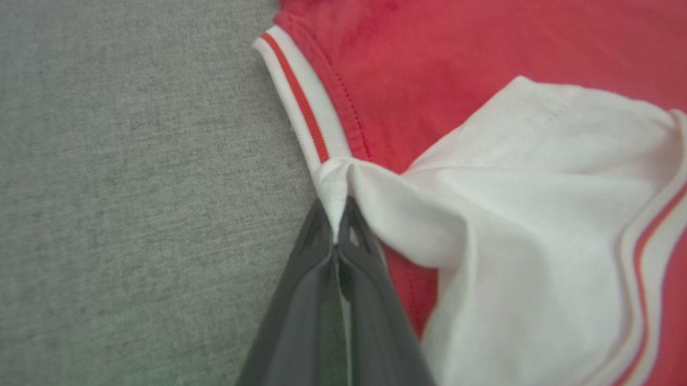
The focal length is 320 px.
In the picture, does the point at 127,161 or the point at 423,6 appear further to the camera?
the point at 423,6

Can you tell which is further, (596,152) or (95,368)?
(596,152)

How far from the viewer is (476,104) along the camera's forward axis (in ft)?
0.39

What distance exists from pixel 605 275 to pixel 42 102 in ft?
0.63

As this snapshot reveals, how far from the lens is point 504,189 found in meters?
0.10

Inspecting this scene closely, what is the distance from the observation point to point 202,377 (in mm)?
77

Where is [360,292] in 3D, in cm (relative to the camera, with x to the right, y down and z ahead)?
(0.4, 2.3, 7.2)

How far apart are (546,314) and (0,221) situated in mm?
157

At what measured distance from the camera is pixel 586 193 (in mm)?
105

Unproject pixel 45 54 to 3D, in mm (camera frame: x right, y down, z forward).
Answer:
(-111, -52, 105)

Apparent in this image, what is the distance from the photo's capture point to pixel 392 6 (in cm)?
13.0

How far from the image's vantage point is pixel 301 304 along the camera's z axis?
0.219 feet

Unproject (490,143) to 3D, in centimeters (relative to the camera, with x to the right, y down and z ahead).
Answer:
(5.1, -1.7, 11.1)

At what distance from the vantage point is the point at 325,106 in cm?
10.7

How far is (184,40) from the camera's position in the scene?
0.12 metres

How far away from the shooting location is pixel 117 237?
85mm

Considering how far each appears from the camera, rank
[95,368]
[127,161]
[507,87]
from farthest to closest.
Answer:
[507,87], [127,161], [95,368]

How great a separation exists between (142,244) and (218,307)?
2.9 cm

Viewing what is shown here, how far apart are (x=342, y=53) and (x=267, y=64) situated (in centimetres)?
2.8

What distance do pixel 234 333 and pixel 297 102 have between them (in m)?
0.07

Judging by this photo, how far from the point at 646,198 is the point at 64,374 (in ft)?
0.60

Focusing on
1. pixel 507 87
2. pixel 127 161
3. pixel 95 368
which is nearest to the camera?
pixel 95 368
